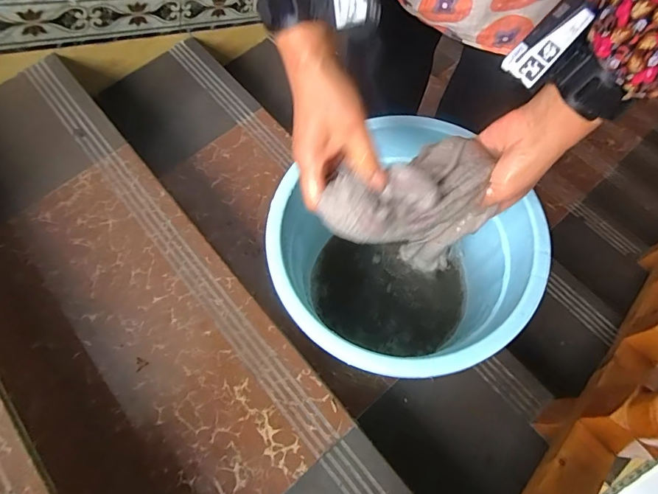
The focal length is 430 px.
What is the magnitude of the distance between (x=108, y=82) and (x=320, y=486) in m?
0.880

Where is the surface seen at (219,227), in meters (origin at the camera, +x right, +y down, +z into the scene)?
(-0.208, -0.037, 0.819)

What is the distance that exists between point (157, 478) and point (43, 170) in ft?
2.027

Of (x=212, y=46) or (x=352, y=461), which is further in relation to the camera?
(x=212, y=46)

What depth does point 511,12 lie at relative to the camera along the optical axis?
474 mm

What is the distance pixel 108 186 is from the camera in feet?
2.304

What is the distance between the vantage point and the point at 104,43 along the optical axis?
33.74 inches

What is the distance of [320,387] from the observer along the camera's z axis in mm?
582

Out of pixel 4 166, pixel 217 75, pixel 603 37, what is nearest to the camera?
pixel 603 37

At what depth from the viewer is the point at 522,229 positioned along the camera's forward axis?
1.683 ft

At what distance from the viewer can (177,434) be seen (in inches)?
22.16

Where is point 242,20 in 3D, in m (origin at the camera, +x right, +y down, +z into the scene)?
(-0.208, -0.548, 1.040)

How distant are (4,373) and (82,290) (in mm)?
167

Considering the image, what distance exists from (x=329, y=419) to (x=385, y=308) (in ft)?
0.615

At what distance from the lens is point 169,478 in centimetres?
54.1

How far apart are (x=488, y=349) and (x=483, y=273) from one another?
18.1 cm

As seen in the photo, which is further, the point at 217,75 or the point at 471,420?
the point at 217,75

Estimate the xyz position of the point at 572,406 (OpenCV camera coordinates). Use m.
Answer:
(0.346, 0.227, 0.612)

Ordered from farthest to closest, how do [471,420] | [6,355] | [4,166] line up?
[4,166]
[471,420]
[6,355]

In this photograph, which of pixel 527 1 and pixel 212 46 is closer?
pixel 527 1

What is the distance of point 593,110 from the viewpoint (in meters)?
0.343

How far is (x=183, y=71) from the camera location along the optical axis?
1.018 m

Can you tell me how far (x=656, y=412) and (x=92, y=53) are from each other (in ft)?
3.466
